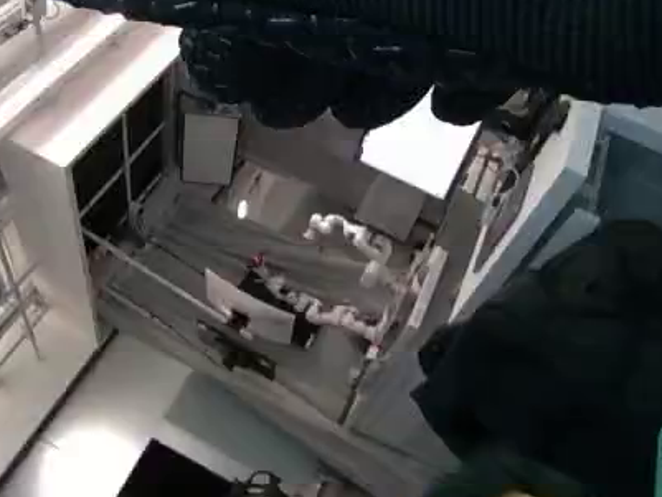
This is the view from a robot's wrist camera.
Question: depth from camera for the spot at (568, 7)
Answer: about 6.3 cm

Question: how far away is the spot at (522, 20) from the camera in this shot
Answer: about 6.5 cm

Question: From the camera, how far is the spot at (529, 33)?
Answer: about 6.5 cm

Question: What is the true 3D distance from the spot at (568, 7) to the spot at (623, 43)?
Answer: about 0.6 cm

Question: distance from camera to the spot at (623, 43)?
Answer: about 6.3 cm

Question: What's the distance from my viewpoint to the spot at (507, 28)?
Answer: about 6.6 cm

